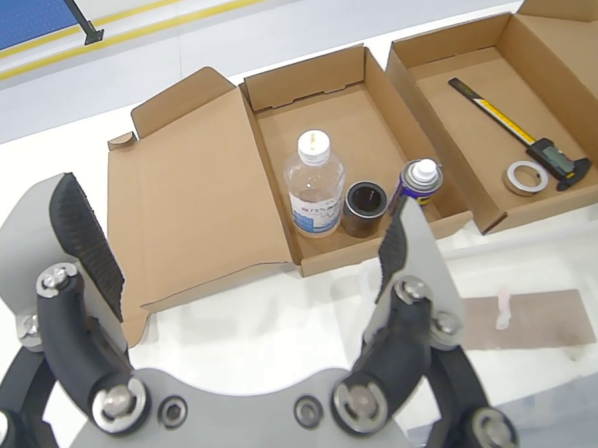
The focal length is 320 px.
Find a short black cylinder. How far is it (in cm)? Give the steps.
Position in the image: (365, 205)
Endpoints: (343, 206), (384, 213)
Size in pixels = √((384 − 343)² + (213 − 206)²) = 42 px
Actual size ≈ 4.8 cm
Distance = focal length × actual size / size in pixels = 320 × 4.8 / 42 = 36.6 cm
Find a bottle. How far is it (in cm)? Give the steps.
Position in the image: (315, 173)
Endpoints: (288, 189), (344, 178)
Size in pixels = √((344 − 288)² + (189 − 178)²) = 57 px
Actual size ≈ 6.0 cm
Distance = focal length × actual size / size in pixels = 320 × 6.0 / 57 = 33.7 cm
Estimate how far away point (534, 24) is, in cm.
48.4
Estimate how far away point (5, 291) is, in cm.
8.4
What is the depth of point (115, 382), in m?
0.064
